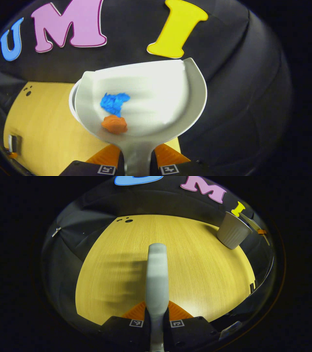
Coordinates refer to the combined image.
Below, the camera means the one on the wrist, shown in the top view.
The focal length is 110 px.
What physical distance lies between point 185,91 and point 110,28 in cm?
28.9

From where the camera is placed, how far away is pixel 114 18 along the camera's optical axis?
21.9cm

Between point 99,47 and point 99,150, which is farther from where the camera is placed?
point 99,47

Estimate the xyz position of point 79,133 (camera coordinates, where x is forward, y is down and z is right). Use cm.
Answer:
(19.0, 13.3, -19.2)

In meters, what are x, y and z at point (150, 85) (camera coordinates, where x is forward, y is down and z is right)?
(0.165, -0.004, -0.009)

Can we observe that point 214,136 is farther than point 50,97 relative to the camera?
Yes

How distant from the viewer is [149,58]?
0.379 meters

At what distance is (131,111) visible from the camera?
0.147 metres

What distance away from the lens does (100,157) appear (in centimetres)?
7.0

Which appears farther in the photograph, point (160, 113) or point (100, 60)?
point (100, 60)

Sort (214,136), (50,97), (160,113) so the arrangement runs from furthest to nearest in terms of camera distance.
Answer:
(214,136), (50,97), (160,113)

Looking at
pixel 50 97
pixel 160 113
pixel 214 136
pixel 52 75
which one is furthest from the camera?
pixel 214 136

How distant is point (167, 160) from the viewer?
3.01 inches

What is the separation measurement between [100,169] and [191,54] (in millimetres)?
453

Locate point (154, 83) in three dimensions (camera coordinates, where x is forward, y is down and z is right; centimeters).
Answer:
(16.6, -0.8, -0.3)

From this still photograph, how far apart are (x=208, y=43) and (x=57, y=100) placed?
603 millimetres

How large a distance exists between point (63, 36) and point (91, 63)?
0.170 m

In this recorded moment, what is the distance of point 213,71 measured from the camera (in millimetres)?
489

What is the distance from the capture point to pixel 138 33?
284mm

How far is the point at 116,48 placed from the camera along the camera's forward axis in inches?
12.24

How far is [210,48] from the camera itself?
36.5cm

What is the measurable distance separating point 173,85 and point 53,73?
521 mm

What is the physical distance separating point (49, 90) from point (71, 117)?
0.191 metres
